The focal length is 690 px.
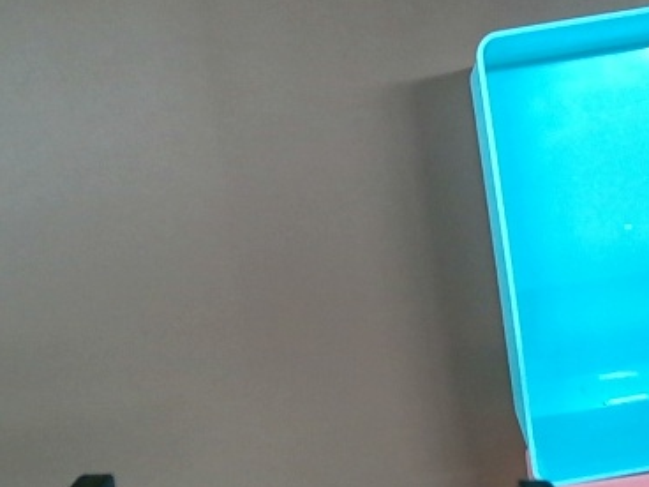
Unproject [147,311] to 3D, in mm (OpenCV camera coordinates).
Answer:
(-147, 57, 580)

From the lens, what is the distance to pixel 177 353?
58.2 cm

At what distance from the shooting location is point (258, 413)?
0.58 metres

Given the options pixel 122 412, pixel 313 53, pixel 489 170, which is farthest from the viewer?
pixel 122 412

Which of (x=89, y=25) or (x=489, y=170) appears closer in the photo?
(x=489, y=170)

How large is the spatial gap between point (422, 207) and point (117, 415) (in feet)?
1.03

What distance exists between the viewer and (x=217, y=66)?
552 millimetres

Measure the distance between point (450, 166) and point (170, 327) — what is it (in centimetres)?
26.8

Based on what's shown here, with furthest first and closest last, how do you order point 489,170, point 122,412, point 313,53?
1. point 122,412
2. point 313,53
3. point 489,170

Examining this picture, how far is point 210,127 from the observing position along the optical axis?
0.56 metres

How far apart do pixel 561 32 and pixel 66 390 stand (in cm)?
48.5

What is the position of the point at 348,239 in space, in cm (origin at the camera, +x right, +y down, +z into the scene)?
(2.0, -0.4, 56.1)

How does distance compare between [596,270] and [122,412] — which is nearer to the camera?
[596,270]

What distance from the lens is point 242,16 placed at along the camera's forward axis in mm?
546

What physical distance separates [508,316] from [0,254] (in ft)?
1.37

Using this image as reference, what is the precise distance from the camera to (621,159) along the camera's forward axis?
53.8cm

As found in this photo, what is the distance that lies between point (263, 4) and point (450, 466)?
41.3 centimetres

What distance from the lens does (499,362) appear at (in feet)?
1.85

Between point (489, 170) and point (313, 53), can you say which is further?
point (313, 53)

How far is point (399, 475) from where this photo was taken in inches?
22.92

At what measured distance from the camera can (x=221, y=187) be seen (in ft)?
1.85

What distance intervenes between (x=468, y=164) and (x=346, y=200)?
10.3cm

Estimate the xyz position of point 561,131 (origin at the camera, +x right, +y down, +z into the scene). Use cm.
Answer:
(19.1, -9.0, 53.9)
